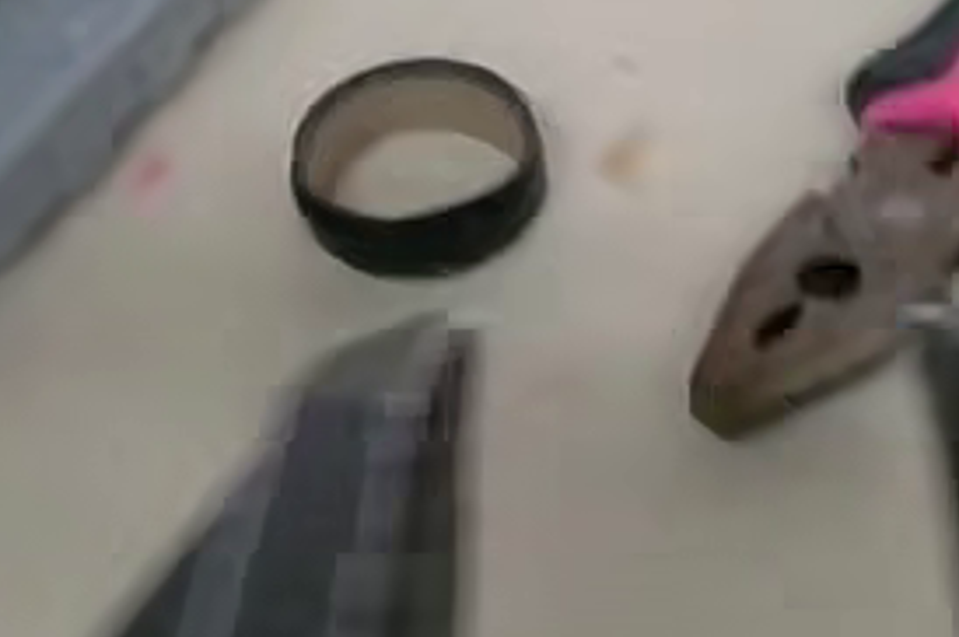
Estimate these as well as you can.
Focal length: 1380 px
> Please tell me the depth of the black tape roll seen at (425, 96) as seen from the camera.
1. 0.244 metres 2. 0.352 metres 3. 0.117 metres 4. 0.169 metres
1
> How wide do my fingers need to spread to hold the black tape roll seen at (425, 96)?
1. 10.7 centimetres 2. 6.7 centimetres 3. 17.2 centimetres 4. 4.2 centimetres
4
